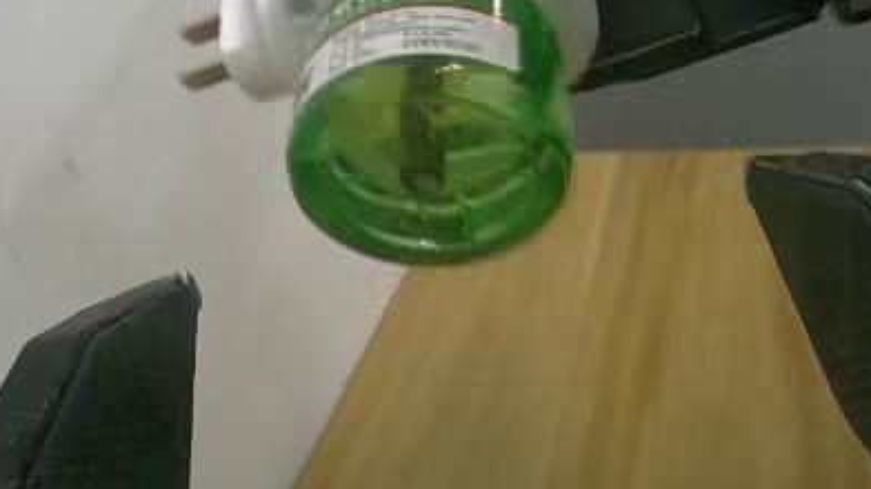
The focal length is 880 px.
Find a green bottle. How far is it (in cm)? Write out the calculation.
Pixel: (436, 147)
Opposite edges: (296, 114), (569, 114)
Size in pixels = 569 - 296 = 273 px
Physical size ≈ 3.9 cm
Distance from the camera = focal length * physical size / size in pixels = 880 * 3.9 / 273 = 12.6 cm
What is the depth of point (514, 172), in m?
0.128
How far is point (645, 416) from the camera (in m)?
0.367
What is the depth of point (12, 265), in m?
0.194
